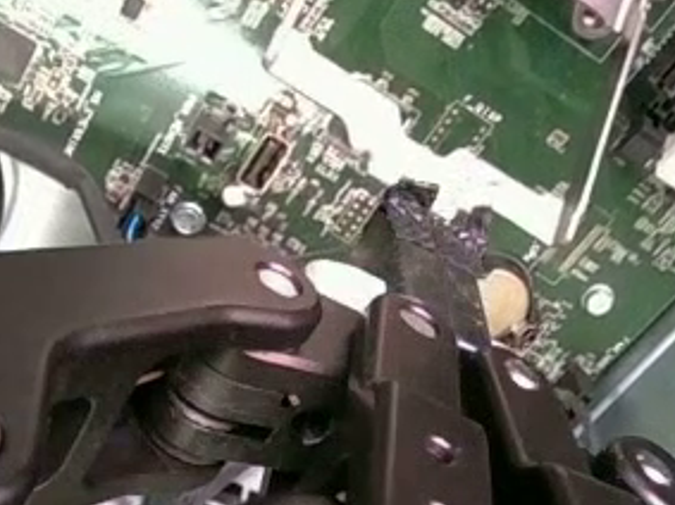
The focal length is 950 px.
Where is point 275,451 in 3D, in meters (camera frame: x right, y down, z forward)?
(-0.007, 0.024, 0.112)

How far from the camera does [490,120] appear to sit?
21.1 centimetres

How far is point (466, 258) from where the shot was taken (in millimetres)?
158

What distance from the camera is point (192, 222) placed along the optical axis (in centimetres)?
22.3

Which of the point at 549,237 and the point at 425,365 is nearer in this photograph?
the point at 425,365

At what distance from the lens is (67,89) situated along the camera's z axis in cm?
20.9

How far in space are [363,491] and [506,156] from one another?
0.142 metres

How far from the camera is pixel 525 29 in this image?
0.659 ft

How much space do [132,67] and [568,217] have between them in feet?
0.340

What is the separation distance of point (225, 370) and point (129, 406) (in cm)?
1.2

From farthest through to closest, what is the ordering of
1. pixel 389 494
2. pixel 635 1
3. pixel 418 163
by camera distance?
pixel 418 163, pixel 635 1, pixel 389 494

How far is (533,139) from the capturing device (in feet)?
0.698

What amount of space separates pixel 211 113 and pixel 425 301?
9.4 centimetres

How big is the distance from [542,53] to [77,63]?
99 mm

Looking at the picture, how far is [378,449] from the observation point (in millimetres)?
89

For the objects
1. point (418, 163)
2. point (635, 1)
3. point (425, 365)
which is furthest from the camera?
point (418, 163)

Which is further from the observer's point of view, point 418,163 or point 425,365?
point 418,163

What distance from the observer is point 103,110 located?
0.693ft

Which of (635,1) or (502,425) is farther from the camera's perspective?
(635,1)

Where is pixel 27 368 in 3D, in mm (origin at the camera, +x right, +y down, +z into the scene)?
(-26, 10, 80)

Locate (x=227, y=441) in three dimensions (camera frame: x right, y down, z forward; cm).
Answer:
(-1.3, 2.2, 10.8)

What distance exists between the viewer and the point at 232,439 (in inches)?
4.26

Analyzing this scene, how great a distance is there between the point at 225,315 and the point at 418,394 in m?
0.023
